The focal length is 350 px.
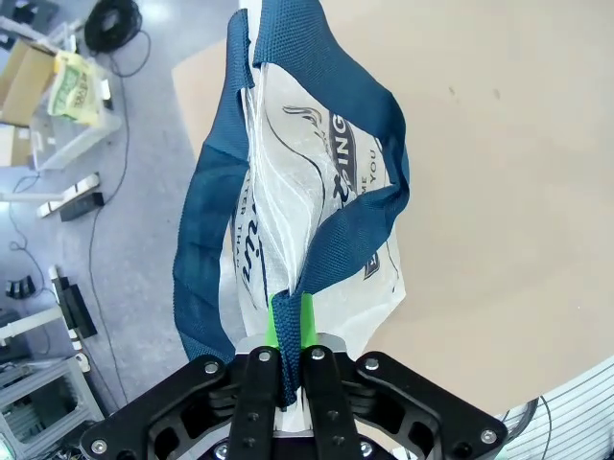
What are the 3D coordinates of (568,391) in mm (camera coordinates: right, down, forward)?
(504, 302, 482)

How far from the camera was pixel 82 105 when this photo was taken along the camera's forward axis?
3.803 feet

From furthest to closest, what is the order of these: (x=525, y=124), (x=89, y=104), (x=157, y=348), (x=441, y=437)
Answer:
1. (x=157, y=348)
2. (x=89, y=104)
3. (x=525, y=124)
4. (x=441, y=437)

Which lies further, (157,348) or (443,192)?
(157,348)

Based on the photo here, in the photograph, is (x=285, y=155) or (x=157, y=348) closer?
(x=285, y=155)

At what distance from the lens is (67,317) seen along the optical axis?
158.9cm

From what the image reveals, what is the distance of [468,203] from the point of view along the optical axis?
36.6 cm

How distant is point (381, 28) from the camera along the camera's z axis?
1.179 ft

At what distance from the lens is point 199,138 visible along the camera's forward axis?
1.349 ft

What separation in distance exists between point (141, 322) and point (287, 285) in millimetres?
1658

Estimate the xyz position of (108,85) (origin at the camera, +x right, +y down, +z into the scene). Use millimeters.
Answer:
(-913, -689, 1321)

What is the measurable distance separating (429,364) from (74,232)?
5.904 feet

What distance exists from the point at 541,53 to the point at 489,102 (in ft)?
0.375

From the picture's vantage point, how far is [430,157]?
1.209 feet

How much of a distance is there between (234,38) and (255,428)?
14.0 cm

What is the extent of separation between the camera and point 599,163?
1.071 feet

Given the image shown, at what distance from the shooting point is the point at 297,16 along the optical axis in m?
0.124
